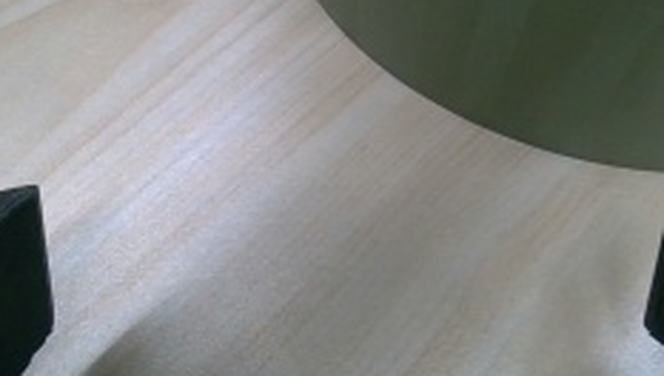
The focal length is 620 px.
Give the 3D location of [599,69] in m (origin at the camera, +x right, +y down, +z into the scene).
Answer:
(0.045, -0.020, 0.107)

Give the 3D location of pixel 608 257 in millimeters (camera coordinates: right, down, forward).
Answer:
(51, 13, 119)

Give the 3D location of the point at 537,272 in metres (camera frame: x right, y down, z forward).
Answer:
(0.037, 0.015, 0.117)

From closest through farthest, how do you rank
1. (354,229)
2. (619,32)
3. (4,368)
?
(4,368) < (619,32) < (354,229)

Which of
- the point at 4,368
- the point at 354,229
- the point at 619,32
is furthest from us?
the point at 354,229

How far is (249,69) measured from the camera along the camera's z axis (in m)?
0.14

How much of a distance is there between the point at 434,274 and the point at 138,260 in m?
0.06

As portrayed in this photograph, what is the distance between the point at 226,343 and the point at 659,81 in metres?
0.09

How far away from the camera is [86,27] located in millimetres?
142

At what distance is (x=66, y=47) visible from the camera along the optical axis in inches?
5.44

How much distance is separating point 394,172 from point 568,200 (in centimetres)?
3.4

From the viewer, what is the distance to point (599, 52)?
0.339ft

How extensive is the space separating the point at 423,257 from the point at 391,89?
0.04 meters

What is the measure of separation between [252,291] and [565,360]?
2.17 inches

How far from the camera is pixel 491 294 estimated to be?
11.4 cm

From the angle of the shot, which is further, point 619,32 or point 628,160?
point 628,160

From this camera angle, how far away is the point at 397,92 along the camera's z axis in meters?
0.14

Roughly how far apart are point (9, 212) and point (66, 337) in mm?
41

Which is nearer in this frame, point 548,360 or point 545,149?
point 548,360

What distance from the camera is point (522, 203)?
124 millimetres

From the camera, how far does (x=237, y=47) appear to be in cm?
14.1

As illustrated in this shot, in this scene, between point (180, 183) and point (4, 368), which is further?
point (180, 183)

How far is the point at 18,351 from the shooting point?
0.246 ft
